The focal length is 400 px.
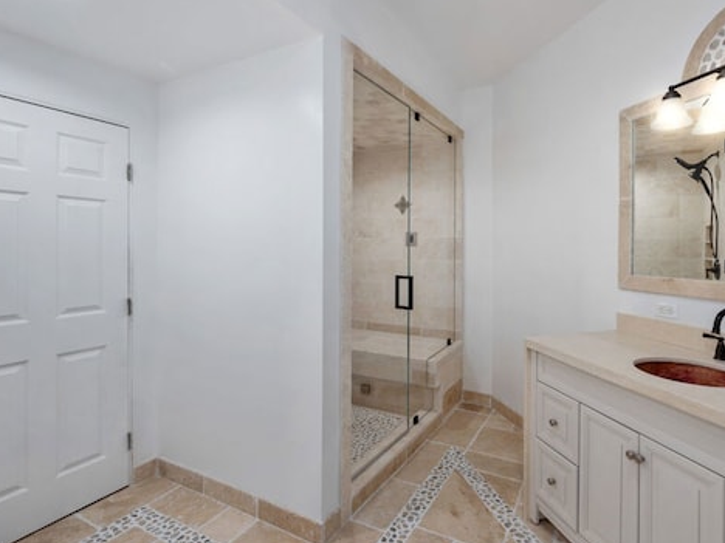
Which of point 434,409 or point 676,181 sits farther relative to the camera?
point 434,409

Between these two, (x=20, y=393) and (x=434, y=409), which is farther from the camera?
(x=434, y=409)

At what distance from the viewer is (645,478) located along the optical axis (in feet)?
4.38

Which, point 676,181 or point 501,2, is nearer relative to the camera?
point 676,181

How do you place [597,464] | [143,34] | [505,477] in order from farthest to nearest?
[505,477], [143,34], [597,464]

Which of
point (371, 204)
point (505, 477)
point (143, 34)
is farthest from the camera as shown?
point (371, 204)

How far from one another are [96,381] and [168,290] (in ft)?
1.95

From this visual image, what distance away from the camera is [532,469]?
6.45 ft

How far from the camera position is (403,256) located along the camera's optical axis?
3.09m

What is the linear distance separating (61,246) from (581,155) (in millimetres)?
3015

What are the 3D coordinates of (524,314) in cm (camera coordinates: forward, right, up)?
(296, 127, -33)

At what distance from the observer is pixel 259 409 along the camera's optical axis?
7.09 ft

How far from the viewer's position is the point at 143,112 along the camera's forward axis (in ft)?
8.17

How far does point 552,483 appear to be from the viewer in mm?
1823

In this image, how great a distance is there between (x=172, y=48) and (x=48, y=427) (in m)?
2.03

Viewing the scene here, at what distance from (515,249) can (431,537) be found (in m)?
2.03

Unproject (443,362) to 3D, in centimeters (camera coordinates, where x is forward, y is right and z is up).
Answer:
(319, 68, -73)

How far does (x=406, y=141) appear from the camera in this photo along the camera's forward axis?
2.88 metres

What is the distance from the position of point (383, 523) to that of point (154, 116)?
268 centimetres

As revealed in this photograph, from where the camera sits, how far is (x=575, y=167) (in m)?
2.41

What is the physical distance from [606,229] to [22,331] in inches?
123

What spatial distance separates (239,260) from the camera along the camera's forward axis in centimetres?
220

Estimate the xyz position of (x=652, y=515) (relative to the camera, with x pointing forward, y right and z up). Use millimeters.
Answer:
(1307, 1004, -840)
